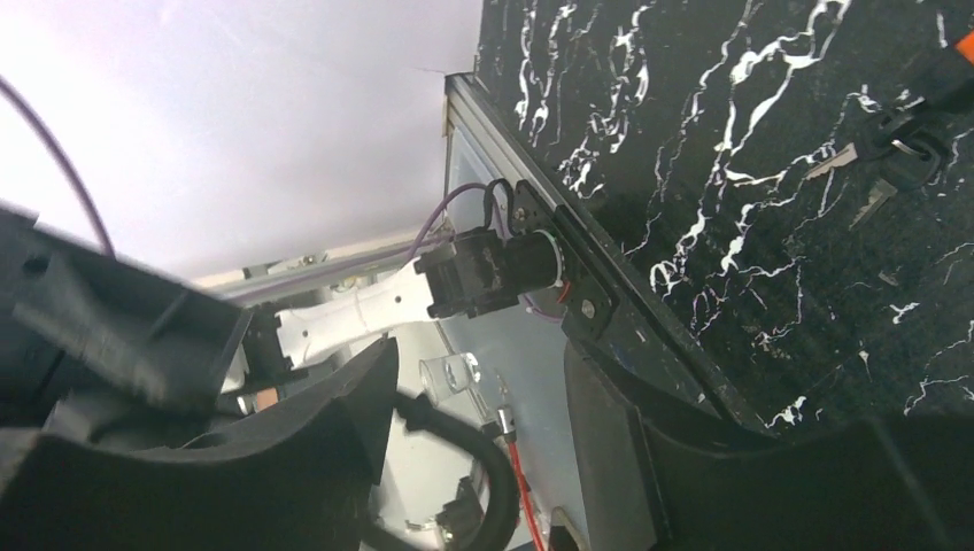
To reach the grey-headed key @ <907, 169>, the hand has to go right.
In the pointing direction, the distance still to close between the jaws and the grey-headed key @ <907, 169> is 10.2 cm.
